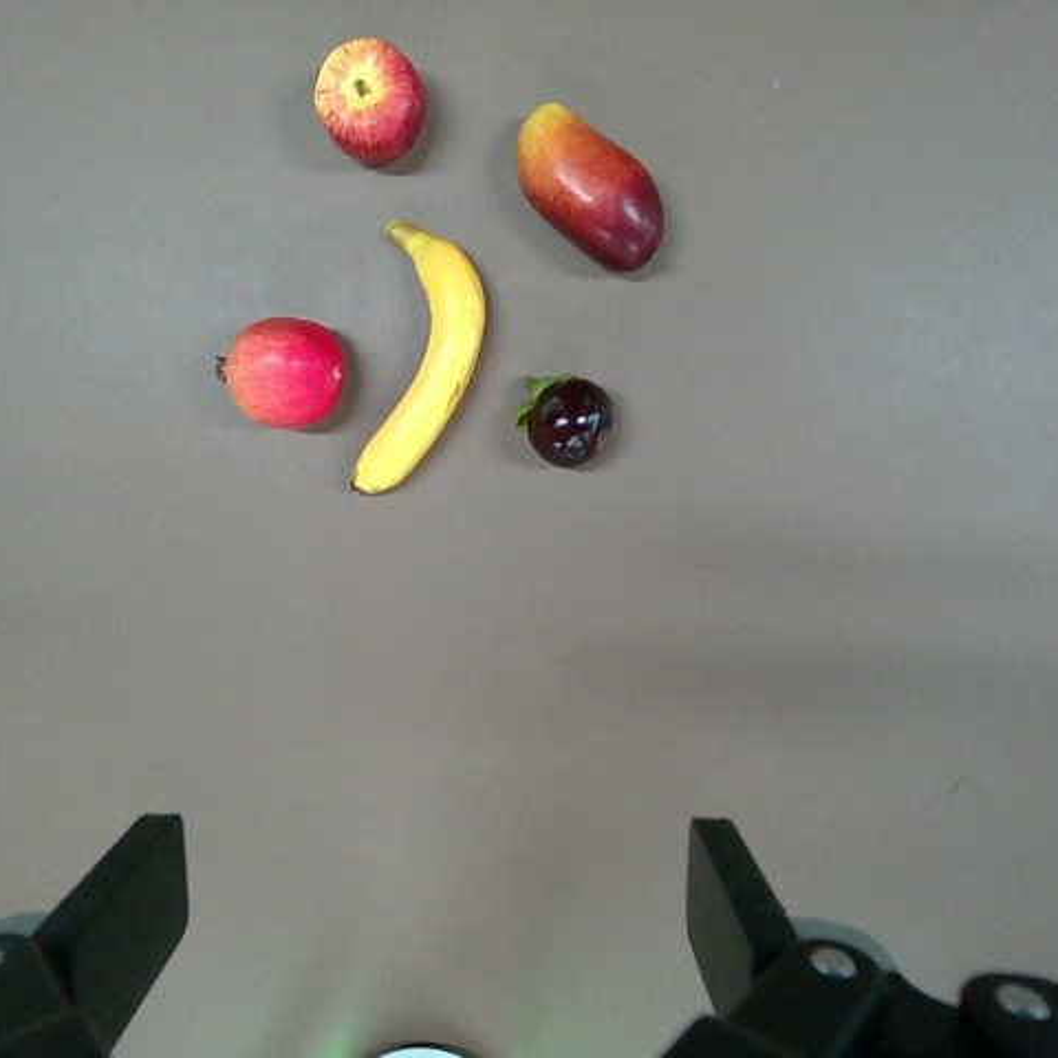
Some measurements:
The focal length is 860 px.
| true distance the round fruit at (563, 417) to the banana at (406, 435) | 11 cm |
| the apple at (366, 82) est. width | 7 cm |
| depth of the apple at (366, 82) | 53 cm |
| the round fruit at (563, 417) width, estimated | 6 cm |
